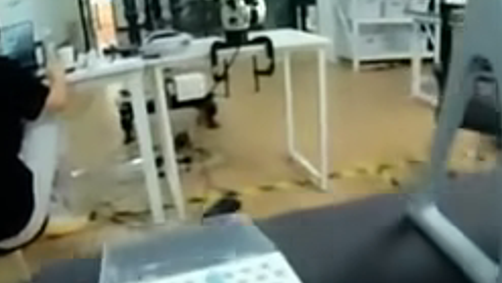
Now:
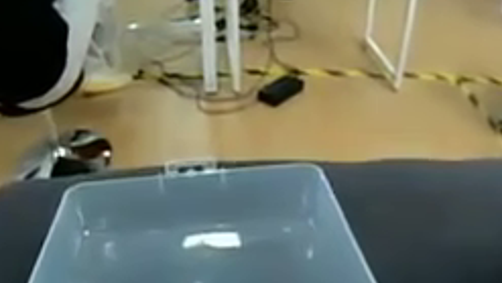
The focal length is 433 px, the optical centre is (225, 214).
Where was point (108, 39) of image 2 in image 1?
[64, 184]
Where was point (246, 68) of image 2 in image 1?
[188, 197]
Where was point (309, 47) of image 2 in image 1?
[241, 170]
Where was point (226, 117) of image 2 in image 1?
hidden
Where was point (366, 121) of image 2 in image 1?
hidden
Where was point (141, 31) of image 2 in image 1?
[88, 176]
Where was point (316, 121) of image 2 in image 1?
hidden
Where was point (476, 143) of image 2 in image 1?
hidden
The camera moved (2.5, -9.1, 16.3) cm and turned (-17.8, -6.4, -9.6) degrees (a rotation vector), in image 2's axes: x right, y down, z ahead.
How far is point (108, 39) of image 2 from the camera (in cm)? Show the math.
In image 1: (64, 184)
Lens distortion: too large to triangulate
Estimated depth ≈ 136.3 cm
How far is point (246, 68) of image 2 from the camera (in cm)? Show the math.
In image 1: (188, 197)
Lens distortion: too large to triangulate
Estimated depth ≈ 188.6 cm
